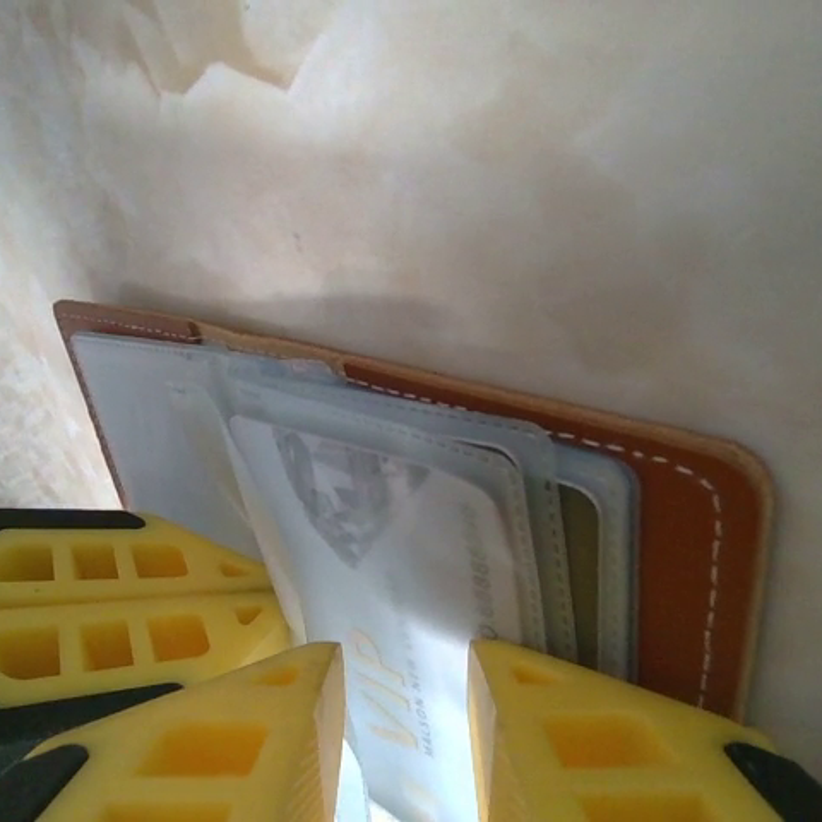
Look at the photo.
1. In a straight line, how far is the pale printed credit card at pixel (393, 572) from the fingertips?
1.4 cm
